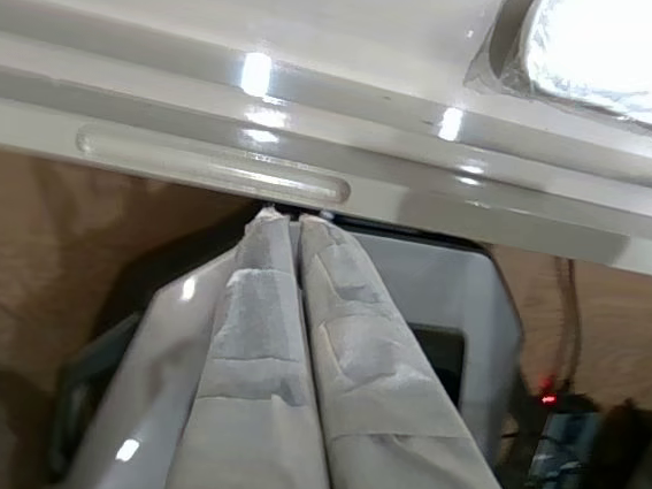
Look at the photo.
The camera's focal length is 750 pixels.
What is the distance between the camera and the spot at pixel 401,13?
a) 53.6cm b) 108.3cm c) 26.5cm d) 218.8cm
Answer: a
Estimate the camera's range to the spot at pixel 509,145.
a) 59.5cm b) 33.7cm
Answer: a
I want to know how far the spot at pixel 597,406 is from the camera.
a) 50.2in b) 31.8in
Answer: a
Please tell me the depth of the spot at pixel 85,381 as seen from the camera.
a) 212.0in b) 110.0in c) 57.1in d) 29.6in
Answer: d
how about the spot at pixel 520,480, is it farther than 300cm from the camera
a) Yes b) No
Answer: b
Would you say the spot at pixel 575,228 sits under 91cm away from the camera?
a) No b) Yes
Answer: b
